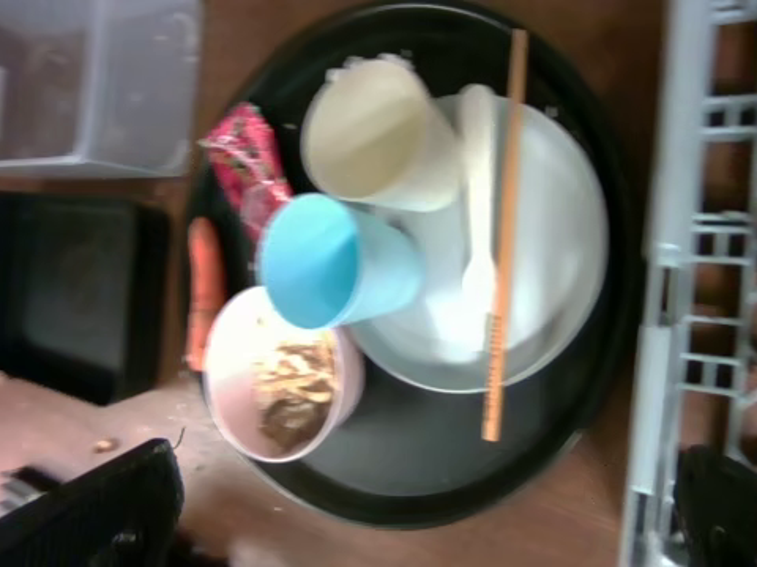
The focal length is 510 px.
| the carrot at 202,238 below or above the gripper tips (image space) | Above. |
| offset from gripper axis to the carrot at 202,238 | Left: 7 in / down: 3 in. |
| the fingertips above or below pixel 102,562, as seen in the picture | Above. |
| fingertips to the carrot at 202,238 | 15 in. |
